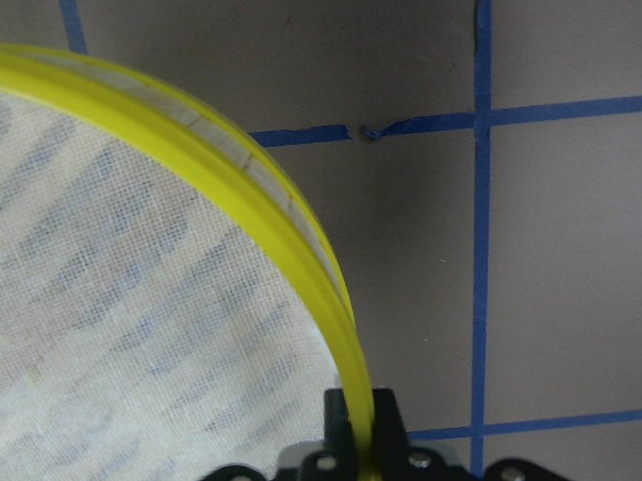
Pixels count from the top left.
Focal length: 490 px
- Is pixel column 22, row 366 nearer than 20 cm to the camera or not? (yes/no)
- yes
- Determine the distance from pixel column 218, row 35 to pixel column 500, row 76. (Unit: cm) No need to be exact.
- approx. 17 cm
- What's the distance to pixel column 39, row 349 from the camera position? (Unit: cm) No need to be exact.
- approx. 16 cm
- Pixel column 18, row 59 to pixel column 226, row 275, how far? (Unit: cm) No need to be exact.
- approx. 8 cm
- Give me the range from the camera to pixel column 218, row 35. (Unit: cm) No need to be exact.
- approx. 29 cm
